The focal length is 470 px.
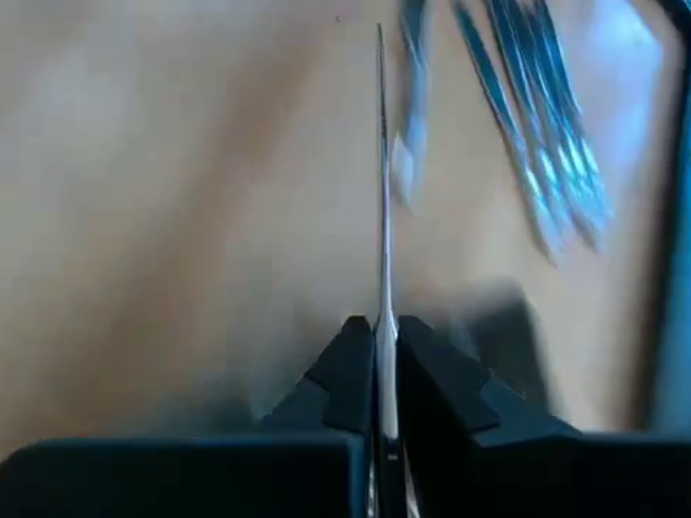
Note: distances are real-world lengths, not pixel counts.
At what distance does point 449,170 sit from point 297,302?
153 mm

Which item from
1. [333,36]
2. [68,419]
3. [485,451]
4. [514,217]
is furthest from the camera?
[514,217]

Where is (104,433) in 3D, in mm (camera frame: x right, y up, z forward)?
(-105, -76, 200)

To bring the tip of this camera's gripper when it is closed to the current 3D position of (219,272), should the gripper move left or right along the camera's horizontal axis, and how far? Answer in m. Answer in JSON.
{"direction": "left", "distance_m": 0.073}

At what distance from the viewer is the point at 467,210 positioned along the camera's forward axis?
0.336 m

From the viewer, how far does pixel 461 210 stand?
333mm

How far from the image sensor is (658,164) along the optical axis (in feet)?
1.650

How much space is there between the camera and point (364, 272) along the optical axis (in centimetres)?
28.2

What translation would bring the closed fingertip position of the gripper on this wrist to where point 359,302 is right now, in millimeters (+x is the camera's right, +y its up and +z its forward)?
(-2, -7, 168)

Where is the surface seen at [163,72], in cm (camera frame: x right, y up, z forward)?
(-9.1, 9.3, 23.2)

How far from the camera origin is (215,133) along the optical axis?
0.796ft

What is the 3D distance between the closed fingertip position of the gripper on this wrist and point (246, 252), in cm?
15.0

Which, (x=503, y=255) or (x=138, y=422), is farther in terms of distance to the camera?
(x=503, y=255)

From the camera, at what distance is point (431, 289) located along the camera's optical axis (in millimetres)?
308

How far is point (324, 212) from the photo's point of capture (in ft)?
0.893

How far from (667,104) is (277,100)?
1.628 feet

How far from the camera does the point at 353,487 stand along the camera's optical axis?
0.035 m

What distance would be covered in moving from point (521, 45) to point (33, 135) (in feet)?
1.213

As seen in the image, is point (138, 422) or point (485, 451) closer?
point (485, 451)

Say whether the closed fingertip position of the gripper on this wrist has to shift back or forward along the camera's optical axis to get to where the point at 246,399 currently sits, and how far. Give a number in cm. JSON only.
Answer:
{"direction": "forward", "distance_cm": 12.5}

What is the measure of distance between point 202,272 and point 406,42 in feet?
0.708

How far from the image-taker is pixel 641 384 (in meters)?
0.431

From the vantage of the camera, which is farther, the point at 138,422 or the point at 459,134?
the point at 459,134

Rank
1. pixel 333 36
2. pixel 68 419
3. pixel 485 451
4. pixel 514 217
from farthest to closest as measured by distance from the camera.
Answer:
pixel 514 217
pixel 333 36
pixel 68 419
pixel 485 451

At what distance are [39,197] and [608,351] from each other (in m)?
0.433

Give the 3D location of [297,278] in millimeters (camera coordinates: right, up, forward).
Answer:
(-27, -11, 258)

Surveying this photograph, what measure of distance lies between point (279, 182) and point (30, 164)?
11.6 cm
